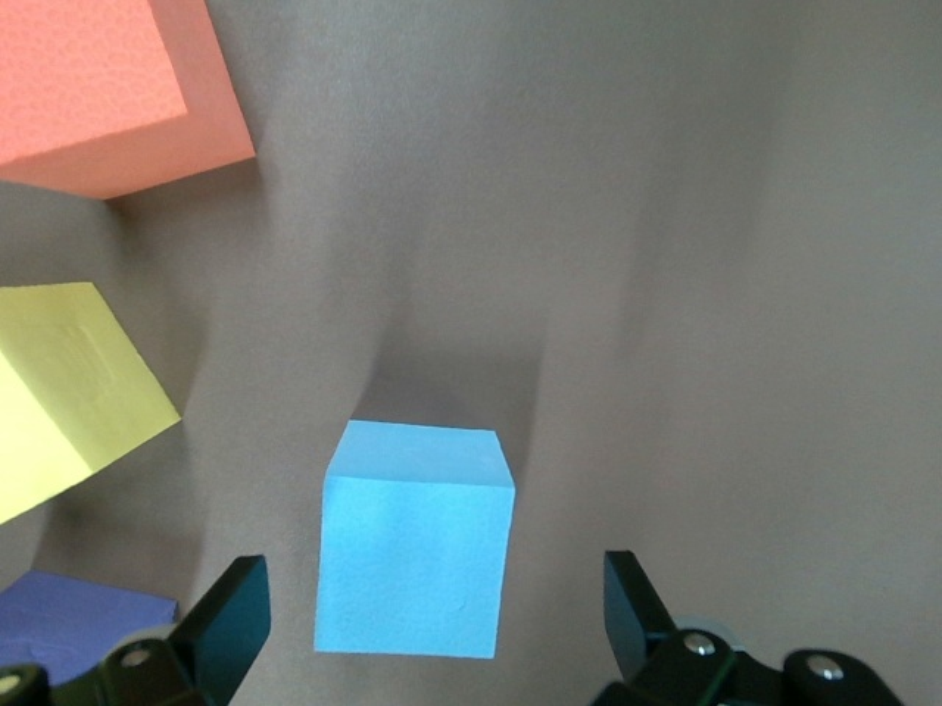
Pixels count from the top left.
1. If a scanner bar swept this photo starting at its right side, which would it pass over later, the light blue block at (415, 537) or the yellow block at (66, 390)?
the yellow block
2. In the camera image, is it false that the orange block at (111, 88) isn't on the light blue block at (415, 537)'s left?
yes
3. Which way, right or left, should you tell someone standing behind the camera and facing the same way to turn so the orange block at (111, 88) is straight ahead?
left
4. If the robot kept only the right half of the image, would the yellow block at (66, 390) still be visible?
no
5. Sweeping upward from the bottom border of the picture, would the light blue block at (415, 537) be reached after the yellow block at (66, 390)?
no
